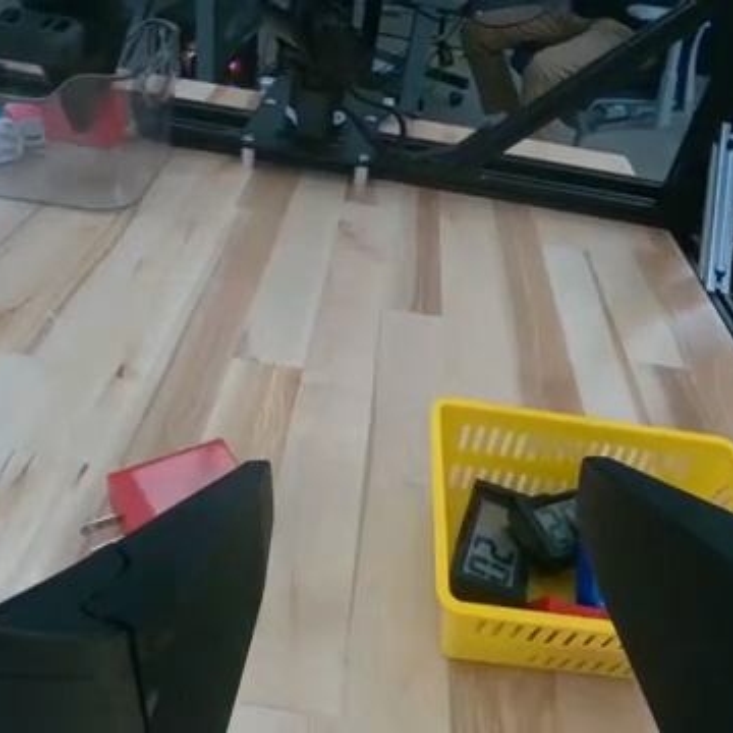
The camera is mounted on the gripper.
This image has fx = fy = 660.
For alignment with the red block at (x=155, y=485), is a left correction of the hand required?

yes

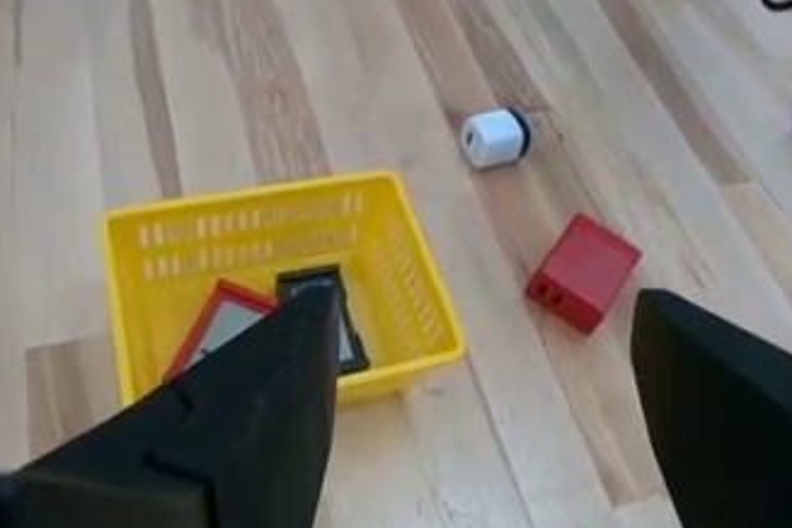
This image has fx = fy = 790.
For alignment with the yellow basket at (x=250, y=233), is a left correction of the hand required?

yes

